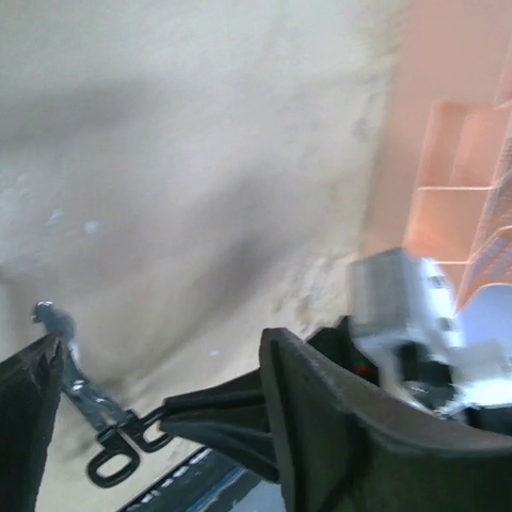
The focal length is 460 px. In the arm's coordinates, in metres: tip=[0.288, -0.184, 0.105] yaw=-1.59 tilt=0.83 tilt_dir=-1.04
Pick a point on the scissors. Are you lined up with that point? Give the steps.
Scissors: at (76, 382)
Where the gripper would land if lowered vertically: (30, 246)
Error right in the image ≈ 0.009 m
Error up in the image ≈ -0.078 m
Image right, in the arm's axes = (cos(yaw), sin(yaw)) = (cos(-1.59), sin(-1.59)) = (-0.019, -1.000)
Image up, in the arm's axes = (-sin(yaw), cos(yaw)) = (1.000, -0.019)
Move = error right * image right + error up * image up = 0.009 * (-0.019, -1.000) + (-0.078) * (1.000, -0.019) = (-0.078, -0.008) m
Goal = tip + move = (0.288, -0.184) + (-0.078, -0.008) = (0.210, -0.192) m
Length of the move = sqrt((-0.078)^2 + (-0.008)^2) = 0.078 m
Lined up (within 0.02 m)? 0.078 >= 0.02, so no
